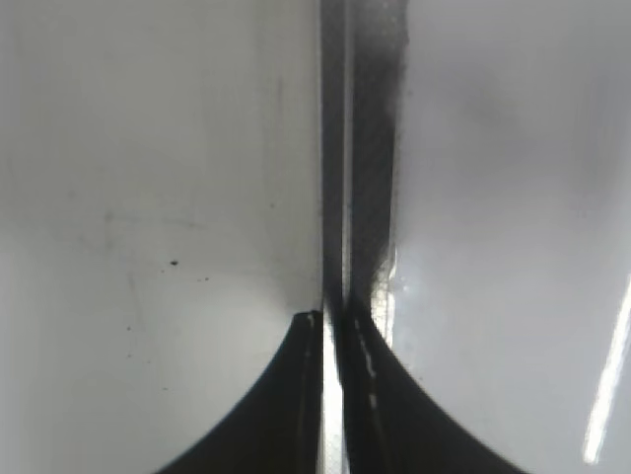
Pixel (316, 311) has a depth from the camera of 0.123 m.
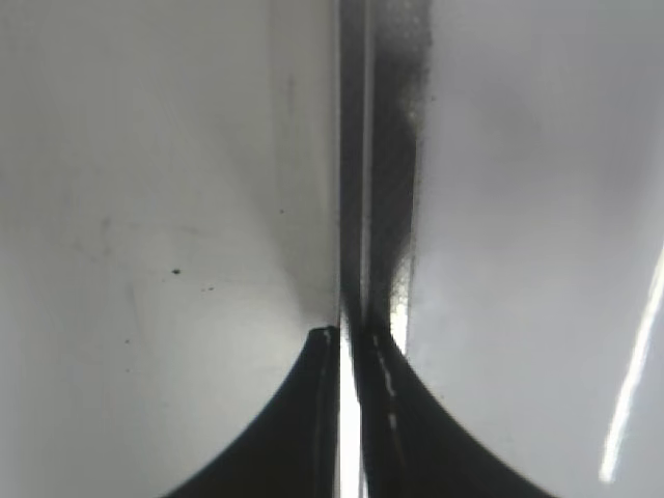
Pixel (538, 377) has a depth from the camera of 0.132 m.
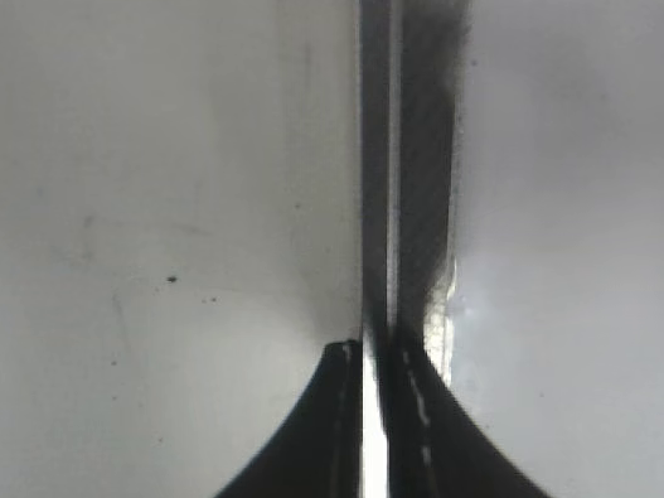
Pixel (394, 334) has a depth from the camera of 0.123 m.
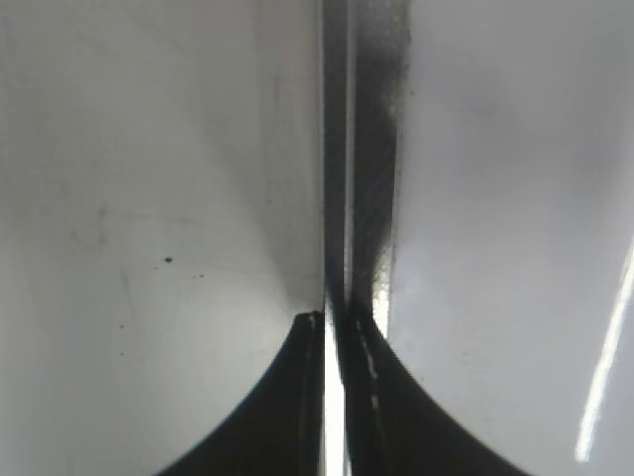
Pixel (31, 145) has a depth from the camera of 0.103 m.
